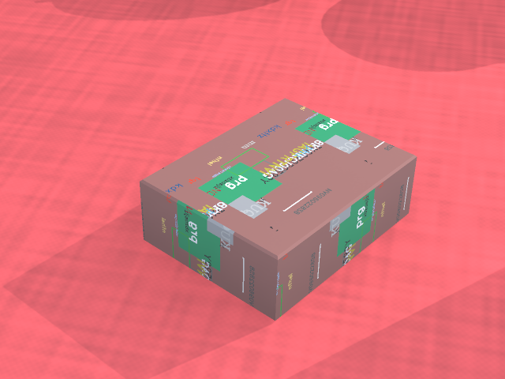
nearest to cam (the spot at pixel (203,374)|the spot at pixel (243,136)):
the spot at pixel (203,374)
measured distance the box @ (277,204) to the spot at pixel (243,136):
4.4 cm
the box @ (277,204) distance from lens:
30.1 cm
nearer to lens (the spot at pixel (348,202) / the spot at pixel (418,63)):
the spot at pixel (348,202)
depth to the spot at pixel (185,197):
30.3 cm
the spot at pixel (256,220) camera depth:
29.3 cm
